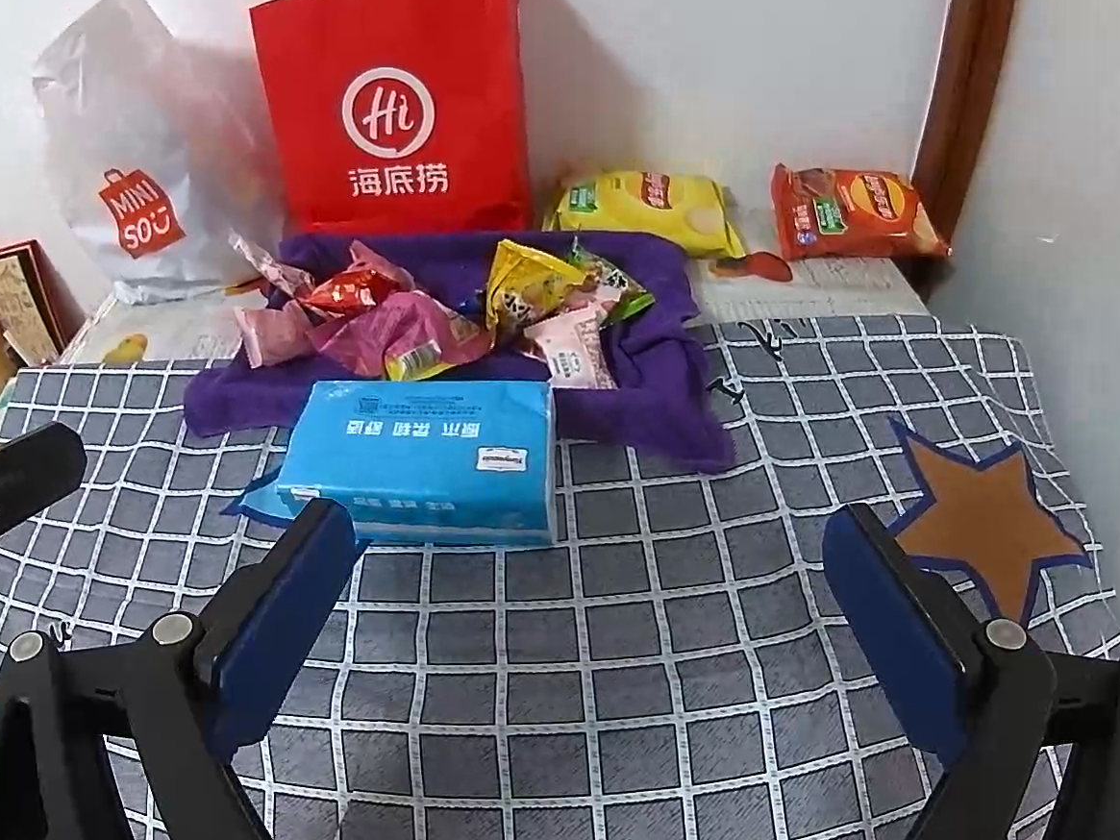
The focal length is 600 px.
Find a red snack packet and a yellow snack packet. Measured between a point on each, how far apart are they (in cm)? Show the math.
Red snack packet: at (826, 209), depth ≈ 56.4 cm
Yellow snack packet: at (682, 209), depth ≈ 55.9 cm
Difference in the image plane ≈ 15.3 cm
Depth difference = 56.4 - 55.9 = 0.5 cm
Straight-line distance = sqrt(difference in the image plane^2 + depth difference^2) = sqrt(15.3^2 + 0.5^2) = 15.3 cm
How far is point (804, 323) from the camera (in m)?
0.47
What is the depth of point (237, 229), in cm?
49.5
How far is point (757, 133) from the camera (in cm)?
59.7
